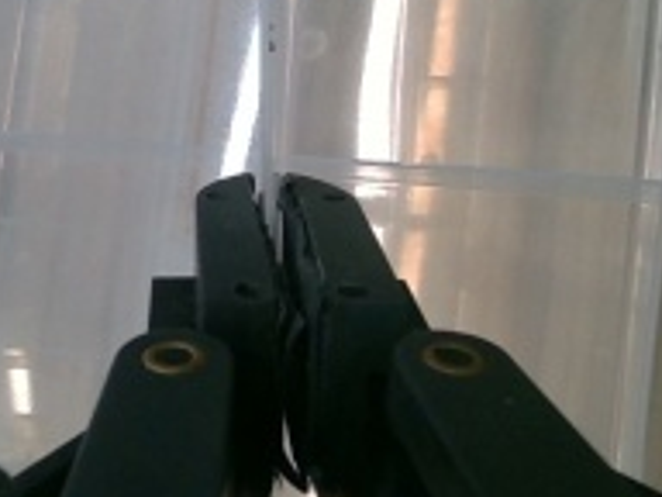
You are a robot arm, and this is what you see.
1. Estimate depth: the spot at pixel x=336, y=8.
About 302 millimeters
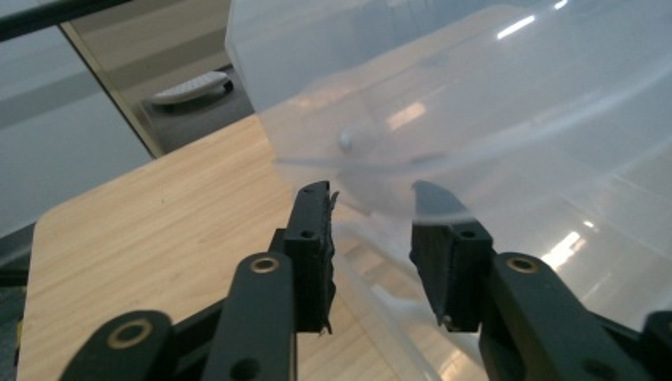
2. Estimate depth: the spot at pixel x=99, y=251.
About 347 millimeters
